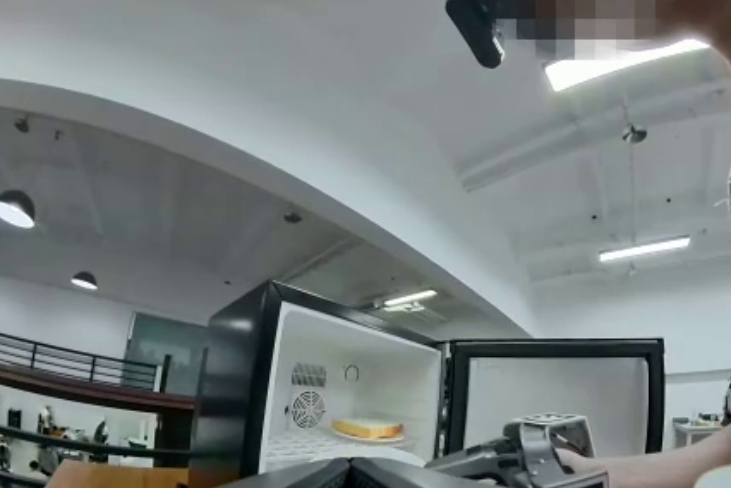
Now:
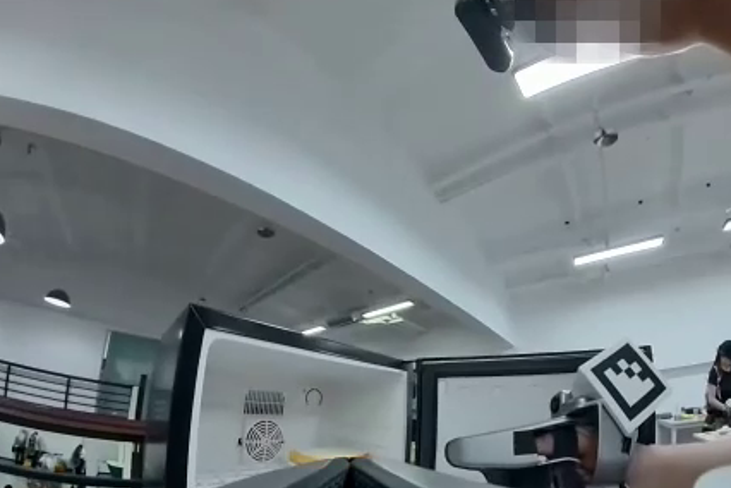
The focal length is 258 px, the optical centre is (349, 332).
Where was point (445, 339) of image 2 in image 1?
[467, 328]
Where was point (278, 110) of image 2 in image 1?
[309, 98]
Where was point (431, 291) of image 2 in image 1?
[456, 280]
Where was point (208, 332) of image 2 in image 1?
[284, 304]
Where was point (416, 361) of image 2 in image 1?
[449, 342]
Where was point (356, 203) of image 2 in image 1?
[384, 191]
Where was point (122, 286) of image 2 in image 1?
[148, 268]
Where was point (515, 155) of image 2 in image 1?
[544, 146]
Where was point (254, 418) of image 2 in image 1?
[300, 388]
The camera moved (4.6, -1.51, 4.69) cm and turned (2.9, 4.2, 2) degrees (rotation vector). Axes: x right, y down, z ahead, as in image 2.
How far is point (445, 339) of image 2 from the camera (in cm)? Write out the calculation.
Match in image 1: (467, 328)
Lens distortion: small
Without the rotation = (467, 328) rotated by (-2.9, -4.2, -2) degrees = (445, 337)
Parallax in y = 337 - 339 = -2 px, too small to triangulate
Depth: about 516.0 cm
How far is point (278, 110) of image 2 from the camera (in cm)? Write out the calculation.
Match in image 1: (309, 98)
Lens distortion: too large to triangulate
Depth: about 140.3 cm
